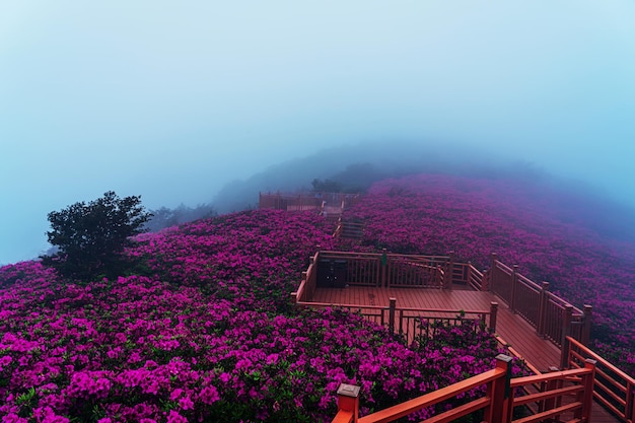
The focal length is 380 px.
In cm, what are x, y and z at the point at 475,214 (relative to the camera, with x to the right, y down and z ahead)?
(944, 18, 2281)

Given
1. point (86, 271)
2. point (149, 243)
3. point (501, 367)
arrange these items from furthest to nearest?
point (149, 243) > point (86, 271) > point (501, 367)

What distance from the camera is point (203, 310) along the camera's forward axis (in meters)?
6.90

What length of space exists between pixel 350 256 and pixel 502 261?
752 centimetres

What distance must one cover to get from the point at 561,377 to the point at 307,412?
9.41 ft

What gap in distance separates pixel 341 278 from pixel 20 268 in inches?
372

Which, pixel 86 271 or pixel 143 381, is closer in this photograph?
pixel 143 381

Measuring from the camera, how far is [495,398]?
3.32 meters

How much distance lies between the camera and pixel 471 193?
31.5m

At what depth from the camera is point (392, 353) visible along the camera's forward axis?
5.25 meters

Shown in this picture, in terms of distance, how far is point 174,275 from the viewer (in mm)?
9461

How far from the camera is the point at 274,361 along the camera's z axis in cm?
463

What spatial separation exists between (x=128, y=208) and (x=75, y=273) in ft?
6.80

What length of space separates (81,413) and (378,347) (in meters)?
3.67

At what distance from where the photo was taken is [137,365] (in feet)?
14.9

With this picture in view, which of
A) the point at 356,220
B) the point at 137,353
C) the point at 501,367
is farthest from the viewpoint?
the point at 356,220

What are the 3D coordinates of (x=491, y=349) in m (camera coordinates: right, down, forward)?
(2.74, 2.18, 6.01)

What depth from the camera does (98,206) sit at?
32.9 feet

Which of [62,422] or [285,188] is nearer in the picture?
[62,422]

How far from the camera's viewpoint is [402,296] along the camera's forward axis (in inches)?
428

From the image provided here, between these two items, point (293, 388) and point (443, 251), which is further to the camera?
point (443, 251)

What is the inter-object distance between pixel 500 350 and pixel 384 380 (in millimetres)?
2582

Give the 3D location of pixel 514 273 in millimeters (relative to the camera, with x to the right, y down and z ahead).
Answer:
(5008, 1571, 9672)
